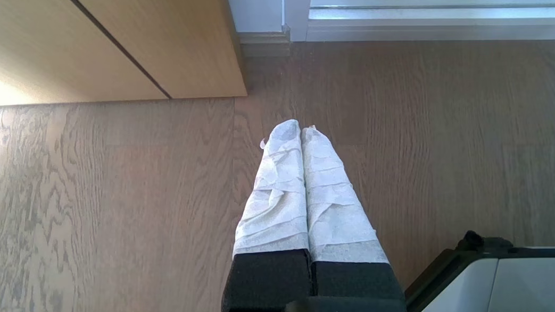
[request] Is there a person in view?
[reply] No, nobody is visible.
[request] The spot at x=62, y=182 is how far from the camera?
[reply] 68.0 cm
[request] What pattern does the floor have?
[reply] Wood grain.
[request] Compare the depth of the spot at x=210, y=36 and the spot at x=424, y=32. Which is farther?
[reply] the spot at x=424, y=32
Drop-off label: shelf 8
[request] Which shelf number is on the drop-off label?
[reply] The drop-off label says shelf 8.
[request] Could you estimate how far the spot at x=540, y=10 is from the camera?
[reply] 67.1 cm
[request] In terms of distance to the camera, which is greater: the spot at x=64, y=191 or the wood cabinet @ x=82, y=23?
[reply] the spot at x=64, y=191
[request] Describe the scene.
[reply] A gripper with two fingers wrapped in white, tape-like material points over a brown wooden floor. A light wood cabinet is at the upper left, and a white frame runs along the top right. Part of a white and black object shows in the lower right corner.
